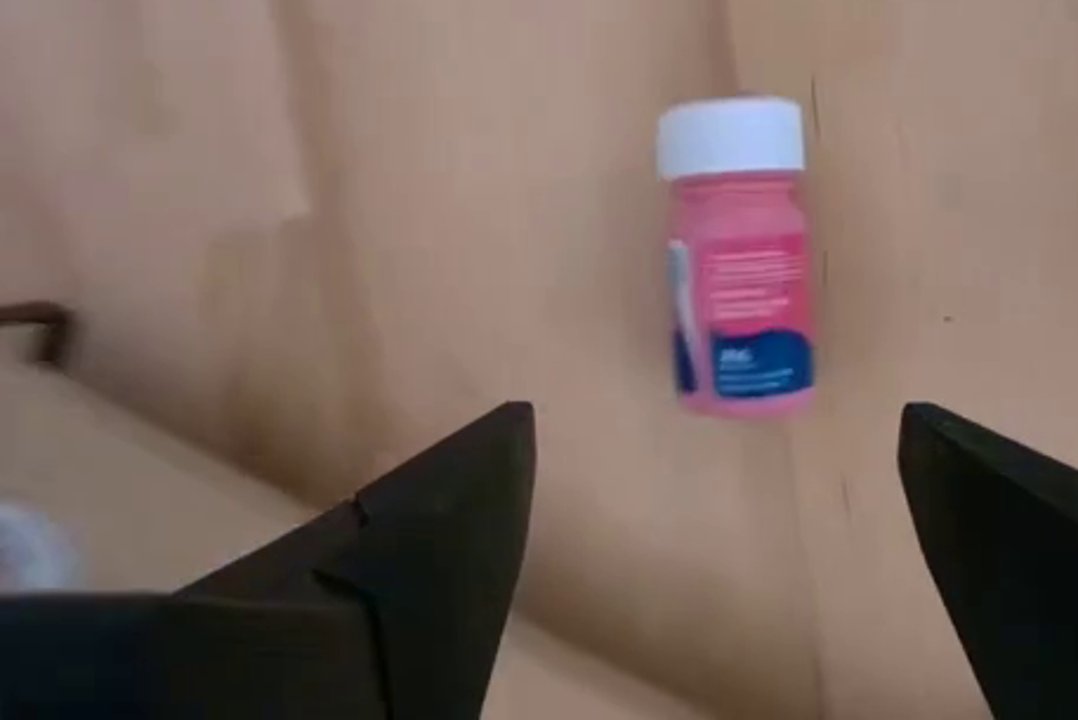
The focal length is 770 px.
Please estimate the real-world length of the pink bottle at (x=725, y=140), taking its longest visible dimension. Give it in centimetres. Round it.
8cm
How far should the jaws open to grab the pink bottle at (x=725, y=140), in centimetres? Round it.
3cm
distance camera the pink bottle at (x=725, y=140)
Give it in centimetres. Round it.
19cm
